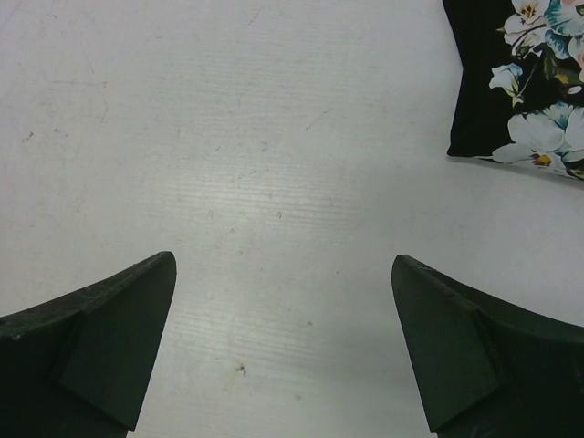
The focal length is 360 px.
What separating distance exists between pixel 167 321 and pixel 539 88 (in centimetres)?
29.7

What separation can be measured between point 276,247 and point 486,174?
0.156 metres

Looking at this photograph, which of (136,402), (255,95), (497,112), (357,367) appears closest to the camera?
(136,402)

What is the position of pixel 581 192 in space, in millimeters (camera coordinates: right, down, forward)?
(197, -15, 240)

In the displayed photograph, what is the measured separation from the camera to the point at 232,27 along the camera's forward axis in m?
0.282

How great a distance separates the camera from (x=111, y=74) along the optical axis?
29.2cm

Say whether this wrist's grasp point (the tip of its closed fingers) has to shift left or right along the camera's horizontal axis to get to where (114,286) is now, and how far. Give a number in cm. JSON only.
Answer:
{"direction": "left", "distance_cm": 4.7}

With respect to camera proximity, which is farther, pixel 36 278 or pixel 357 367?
pixel 36 278

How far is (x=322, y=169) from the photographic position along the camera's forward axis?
0.864ft

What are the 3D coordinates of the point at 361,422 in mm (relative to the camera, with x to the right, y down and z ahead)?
(49, 144, 246)

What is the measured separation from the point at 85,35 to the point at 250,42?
14.4cm

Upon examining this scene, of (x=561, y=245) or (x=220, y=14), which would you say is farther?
(x=220, y=14)

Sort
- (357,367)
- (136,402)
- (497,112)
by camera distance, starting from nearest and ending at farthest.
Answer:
1. (136,402)
2. (497,112)
3. (357,367)

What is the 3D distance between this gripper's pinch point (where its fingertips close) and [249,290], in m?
0.123

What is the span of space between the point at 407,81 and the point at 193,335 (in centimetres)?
24.4

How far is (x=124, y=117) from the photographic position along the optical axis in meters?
0.288

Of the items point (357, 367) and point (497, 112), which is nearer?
point (497, 112)

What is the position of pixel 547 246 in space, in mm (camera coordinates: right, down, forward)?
(174, 22, 240)

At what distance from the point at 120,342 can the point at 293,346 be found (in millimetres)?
173

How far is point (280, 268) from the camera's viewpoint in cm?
26.1

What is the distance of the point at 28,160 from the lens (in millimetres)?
296

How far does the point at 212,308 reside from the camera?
26.6cm

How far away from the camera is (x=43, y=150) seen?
29.5 cm

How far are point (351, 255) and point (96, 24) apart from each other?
28.3 centimetres

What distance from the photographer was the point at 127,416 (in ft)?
0.343

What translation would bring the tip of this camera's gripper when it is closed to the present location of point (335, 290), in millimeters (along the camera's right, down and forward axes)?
(35, 35, 105)

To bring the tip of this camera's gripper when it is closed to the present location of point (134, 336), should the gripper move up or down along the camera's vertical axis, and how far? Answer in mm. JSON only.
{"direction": "down", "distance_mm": 19}
